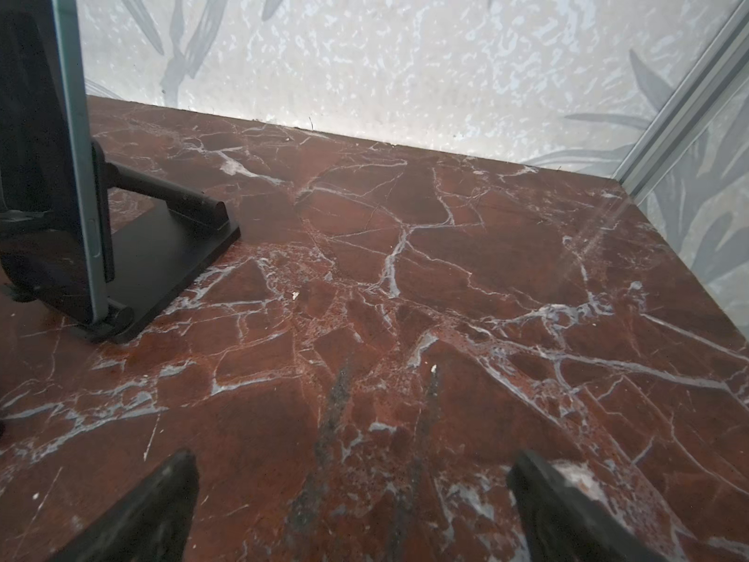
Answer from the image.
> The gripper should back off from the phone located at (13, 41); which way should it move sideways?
right
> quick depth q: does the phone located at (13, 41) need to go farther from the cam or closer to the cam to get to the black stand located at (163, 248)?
farther
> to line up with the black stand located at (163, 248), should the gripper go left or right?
left
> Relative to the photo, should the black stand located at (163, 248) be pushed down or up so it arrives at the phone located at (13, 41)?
up
